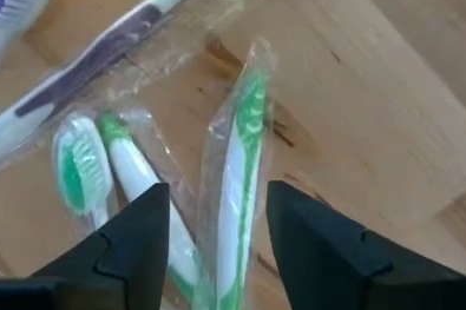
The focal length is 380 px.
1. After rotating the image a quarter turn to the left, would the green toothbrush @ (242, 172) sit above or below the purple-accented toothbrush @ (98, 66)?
above
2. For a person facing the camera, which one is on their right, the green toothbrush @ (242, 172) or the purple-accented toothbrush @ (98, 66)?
the purple-accented toothbrush
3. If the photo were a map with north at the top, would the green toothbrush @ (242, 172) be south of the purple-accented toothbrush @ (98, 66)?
yes
